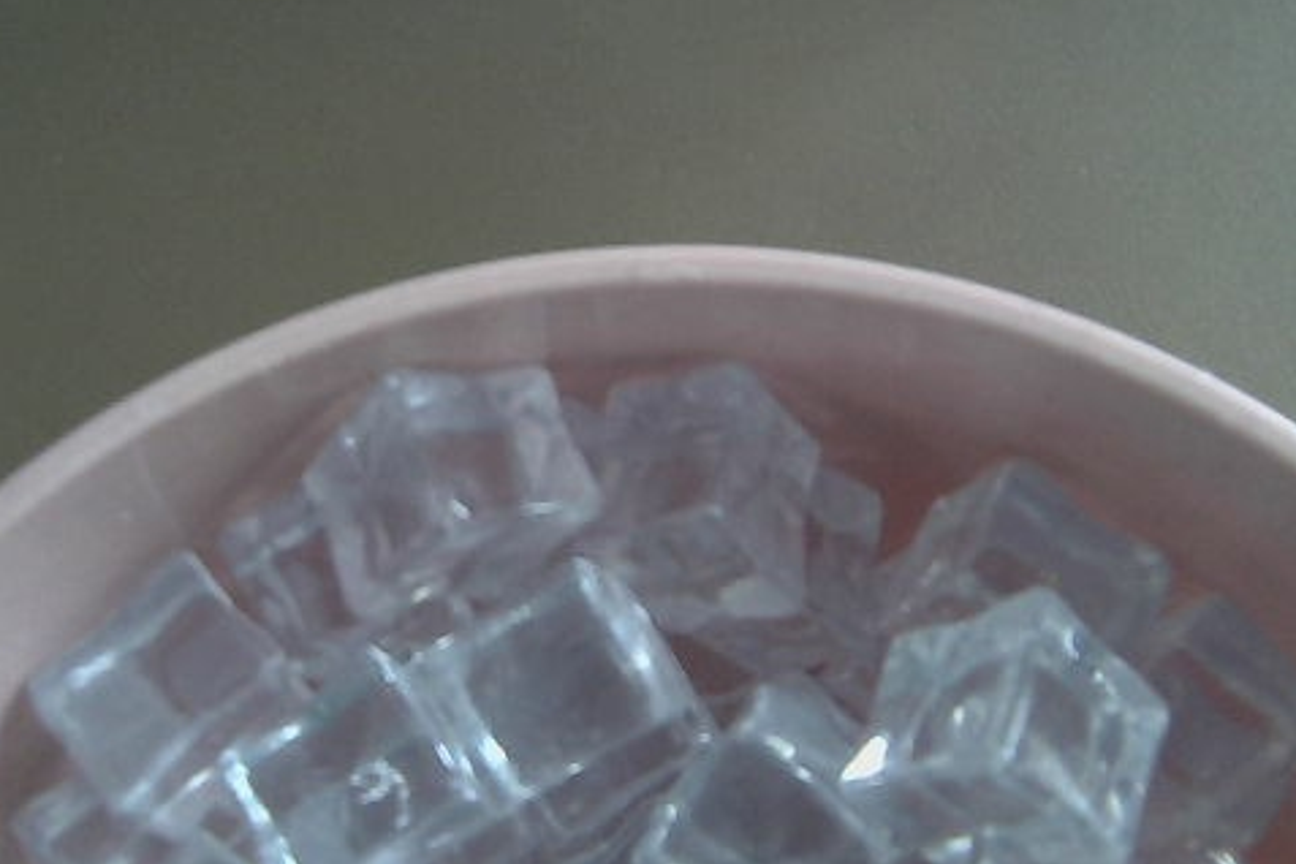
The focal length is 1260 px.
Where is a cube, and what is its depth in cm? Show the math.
Position in the image: (1009, 756)
Edges: (877, 691), (1145, 789)
Size in pixels = sqrt((1145 - 877)^2 + (789 - 691)^2) = 285 px
Physical size ≈ 3.2 cm
Depth = focal length * physical size / size in pixels = 1260 * 3.2 / 285 = 14.1 cm
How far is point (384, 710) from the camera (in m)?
0.148
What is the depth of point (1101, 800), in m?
0.142
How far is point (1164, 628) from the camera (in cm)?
14.6
